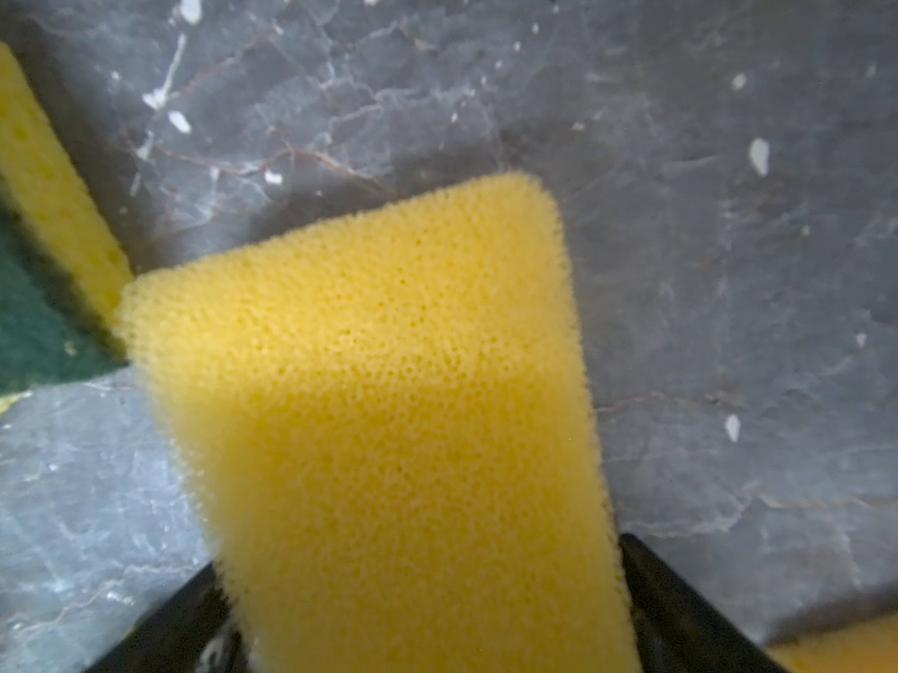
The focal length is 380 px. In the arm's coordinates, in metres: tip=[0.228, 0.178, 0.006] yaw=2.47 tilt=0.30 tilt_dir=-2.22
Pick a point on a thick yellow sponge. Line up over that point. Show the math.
Thick yellow sponge: at (874, 650)
Where the gripper would land: (444, 547)
Gap right in the picture ≈ 0.107 m
Gap up in the picture ≈ -0.022 m
Picture right, in the arm's axes = (cos(yaw), sin(yaw)) = (cos(2.47), sin(2.47)) = (-0.783, 0.622)
Picture up, in the arm's axes = (-sin(yaw), cos(yaw)) = (-0.622, -0.783)
Move = gap right × picture right + gap up × picture up = 0.107 × (-0.783, 0.622) + (-0.022) × (-0.622, -0.783) = (-0.070, 0.084) m
Goal = tip + move = (0.228, 0.178) + (-0.070, 0.084) = (0.158, 0.262) m
Length of the move = √((-0.070)² + 0.084²) = 0.109 m
Already lined up (within 0.02 m)? 0.109 ≥ 0.02, so no
